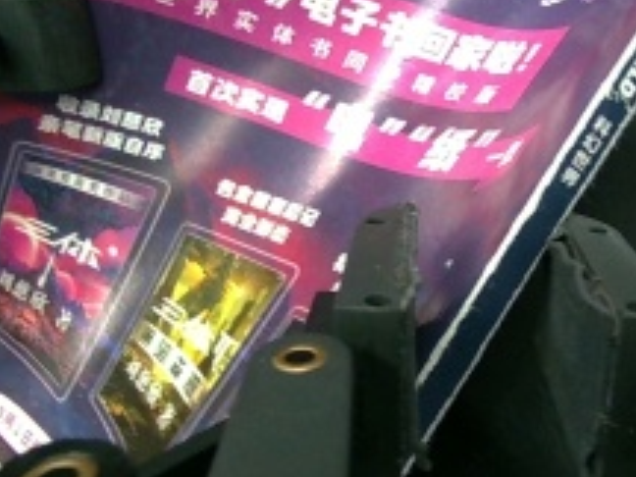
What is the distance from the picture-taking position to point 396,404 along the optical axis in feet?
0.24

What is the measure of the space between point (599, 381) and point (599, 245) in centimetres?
2.1

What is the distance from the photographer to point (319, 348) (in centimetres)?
7.3

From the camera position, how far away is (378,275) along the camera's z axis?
82 mm

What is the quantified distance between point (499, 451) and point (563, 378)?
4.9 centimetres

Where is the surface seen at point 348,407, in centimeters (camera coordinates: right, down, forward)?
(0.3, 1.6, 6.2)

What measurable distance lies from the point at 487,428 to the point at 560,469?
1.8 centimetres

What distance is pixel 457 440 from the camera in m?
0.14

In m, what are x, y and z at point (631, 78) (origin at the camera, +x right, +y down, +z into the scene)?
(0.053, -0.027, 0.101)

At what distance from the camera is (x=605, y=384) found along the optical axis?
7.5cm

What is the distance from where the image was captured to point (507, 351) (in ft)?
0.46

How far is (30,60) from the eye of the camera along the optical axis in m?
0.15

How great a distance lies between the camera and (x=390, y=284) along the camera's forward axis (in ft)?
0.26

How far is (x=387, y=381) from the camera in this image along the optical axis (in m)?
0.07

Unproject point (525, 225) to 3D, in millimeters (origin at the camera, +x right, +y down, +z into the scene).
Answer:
(29, -2, 87)
